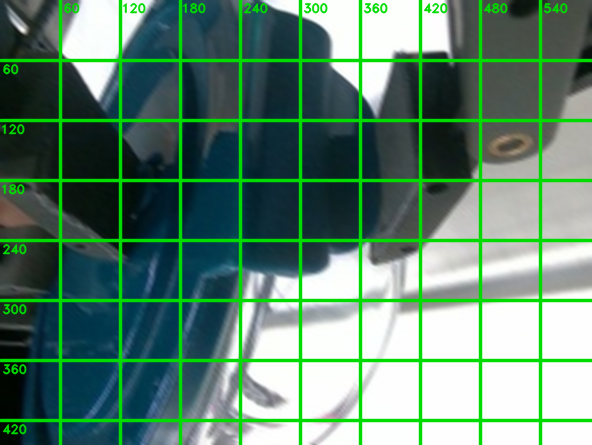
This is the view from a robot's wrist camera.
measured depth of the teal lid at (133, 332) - 3.9 in
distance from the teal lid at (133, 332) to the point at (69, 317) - 2.7 in
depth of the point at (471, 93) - 2.5 in
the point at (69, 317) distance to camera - 6.0 in
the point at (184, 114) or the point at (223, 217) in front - The point at (223, 217)
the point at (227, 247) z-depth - 3.3 in
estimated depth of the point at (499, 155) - 3.0 in
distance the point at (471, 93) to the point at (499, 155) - 0.7 in
